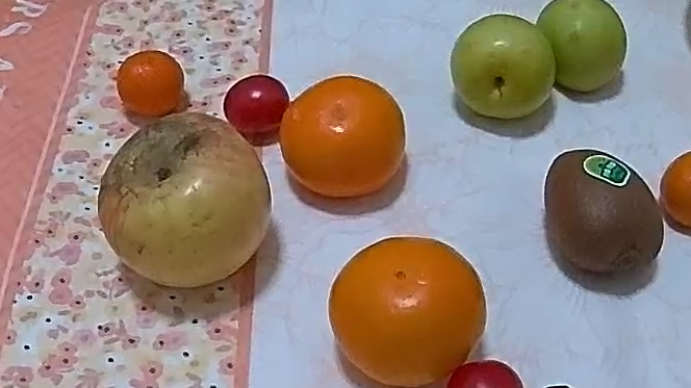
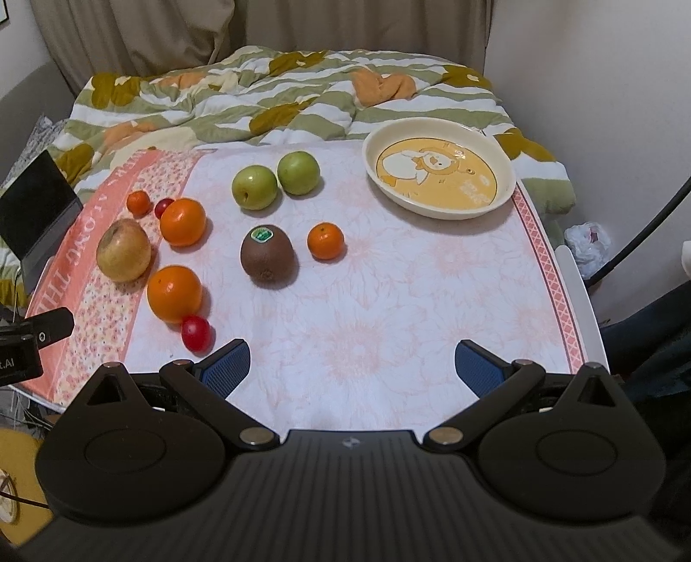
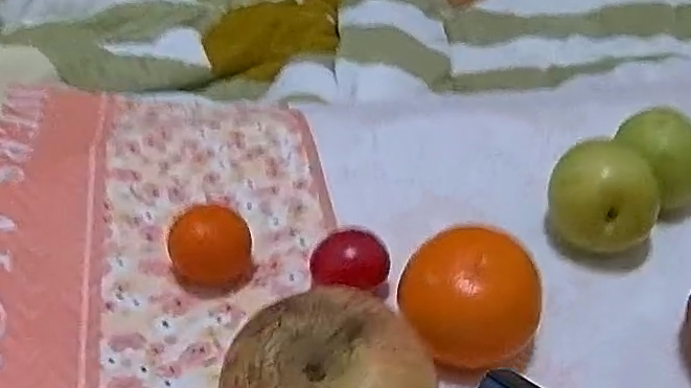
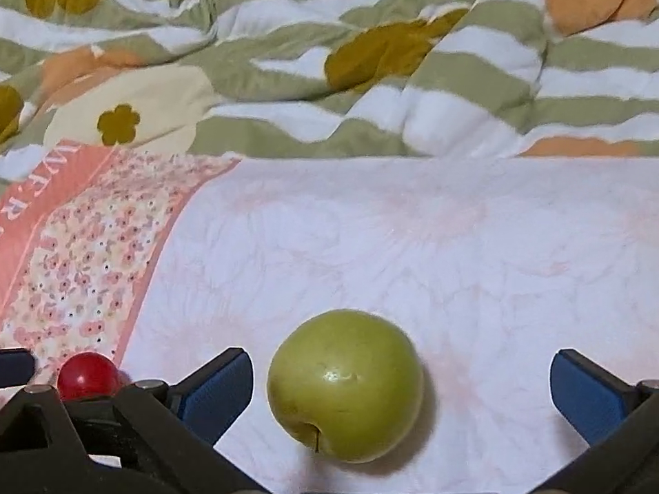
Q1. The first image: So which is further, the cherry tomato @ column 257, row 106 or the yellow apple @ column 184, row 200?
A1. The cherry tomato.

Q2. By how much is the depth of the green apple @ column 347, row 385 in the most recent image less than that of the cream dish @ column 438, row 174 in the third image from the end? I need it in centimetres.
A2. 24.5 centimetres.

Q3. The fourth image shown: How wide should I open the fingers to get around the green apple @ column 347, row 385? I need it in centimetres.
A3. 5.4 centimetres.

